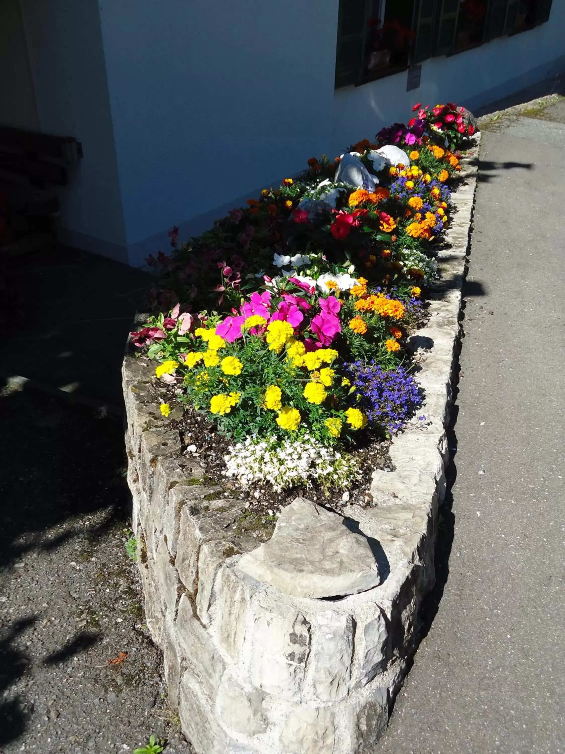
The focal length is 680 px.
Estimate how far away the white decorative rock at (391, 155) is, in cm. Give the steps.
Opposite edges: (385, 145), (407, 167)
Actual size ~ 26.8 cm
Size in pixels = sqrt((407 - 385)**2 + (167 - 145)**2) = 31 px
Distance from the camera = focal length * actual size / size in pixels = 680 * 26.8 / 31 = 587.9 cm
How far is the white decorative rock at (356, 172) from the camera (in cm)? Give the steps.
Opposite edges: (335, 171), (378, 181)
Actual size ~ 33.7 cm
Size in pixels = sqrt((378 - 335)**2 + (181 - 171)**2) = 44 px
Distance from the camera = focal length * actual size / size in pixels = 680 * 33.7 / 44 = 520.8 cm
